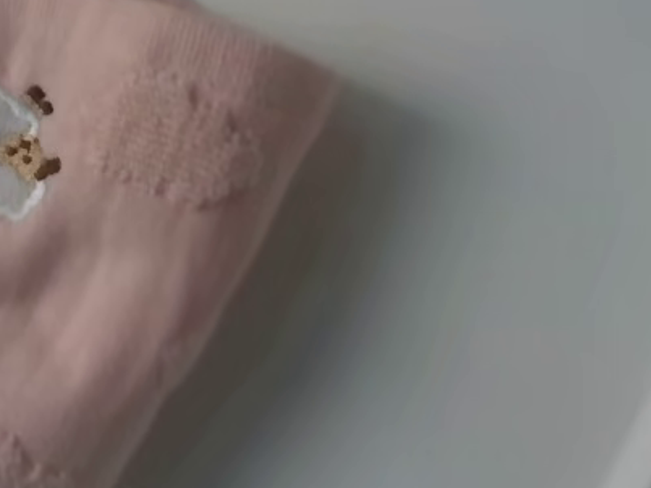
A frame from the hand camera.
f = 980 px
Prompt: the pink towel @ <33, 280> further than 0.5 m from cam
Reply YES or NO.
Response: NO

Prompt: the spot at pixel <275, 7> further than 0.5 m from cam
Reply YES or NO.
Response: NO

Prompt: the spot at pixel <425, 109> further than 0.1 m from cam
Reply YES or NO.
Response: YES

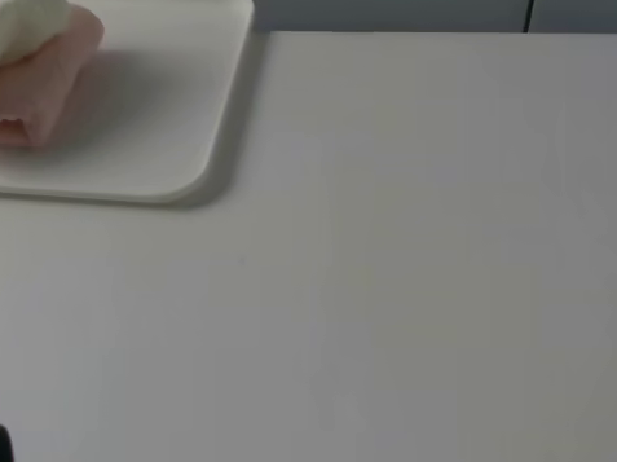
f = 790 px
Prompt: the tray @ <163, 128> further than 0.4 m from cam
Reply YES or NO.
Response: YES

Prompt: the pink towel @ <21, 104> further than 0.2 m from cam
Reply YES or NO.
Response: YES

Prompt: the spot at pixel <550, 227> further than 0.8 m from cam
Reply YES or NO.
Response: NO

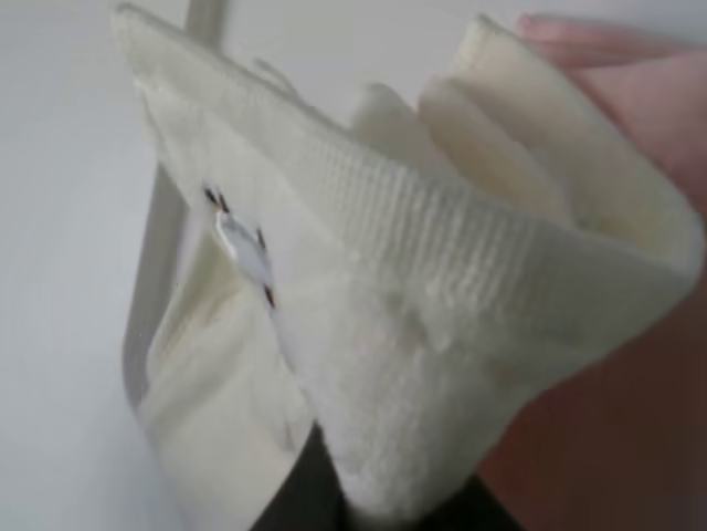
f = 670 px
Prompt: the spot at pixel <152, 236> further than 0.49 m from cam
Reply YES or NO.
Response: NO

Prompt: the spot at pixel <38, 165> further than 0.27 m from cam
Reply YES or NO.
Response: YES

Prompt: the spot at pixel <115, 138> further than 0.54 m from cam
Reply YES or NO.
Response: NO

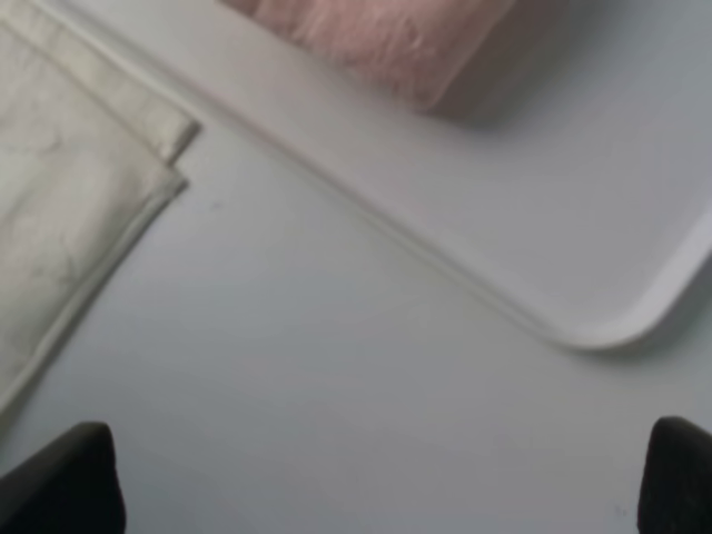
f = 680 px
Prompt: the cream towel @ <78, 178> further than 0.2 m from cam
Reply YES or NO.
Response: YES

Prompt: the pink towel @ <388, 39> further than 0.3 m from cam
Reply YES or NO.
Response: NO

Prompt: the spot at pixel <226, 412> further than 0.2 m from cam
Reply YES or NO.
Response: YES

